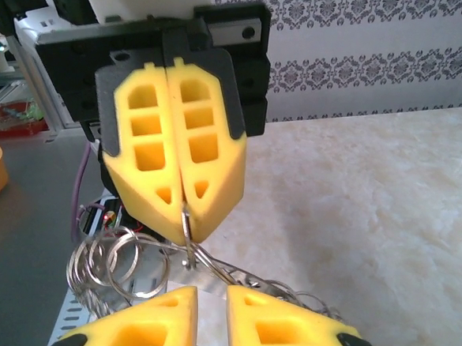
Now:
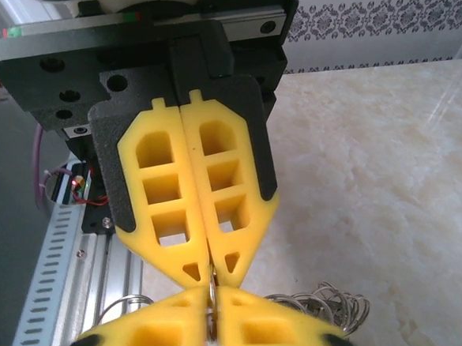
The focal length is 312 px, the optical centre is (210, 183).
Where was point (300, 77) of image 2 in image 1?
[323, 122]
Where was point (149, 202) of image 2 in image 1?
moved
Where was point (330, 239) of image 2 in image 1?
[353, 281]
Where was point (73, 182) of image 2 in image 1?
[105, 217]
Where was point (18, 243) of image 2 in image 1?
[51, 272]
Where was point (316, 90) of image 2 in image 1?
[339, 134]
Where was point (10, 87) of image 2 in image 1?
moved
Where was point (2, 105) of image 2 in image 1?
[48, 145]
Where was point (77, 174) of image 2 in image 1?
[109, 209]
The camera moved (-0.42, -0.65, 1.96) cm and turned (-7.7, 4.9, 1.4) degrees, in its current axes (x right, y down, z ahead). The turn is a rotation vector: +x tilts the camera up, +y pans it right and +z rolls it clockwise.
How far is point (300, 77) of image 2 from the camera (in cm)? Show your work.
Same point in image 1: (323, 122)
Lens distortion: small
Corrected for the turn = (323, 122) rotated by (7.7, -4.9, -1.4) degrees = (295, 77)
Disparity in x = 295 - 300 = -5 px, too small to triangulate
Estimated depth ~ 63.0 cm
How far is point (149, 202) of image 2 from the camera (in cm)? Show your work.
Same point in image 1: it moved, so can't triangulate
Estimated depth ~ 10.0 cm
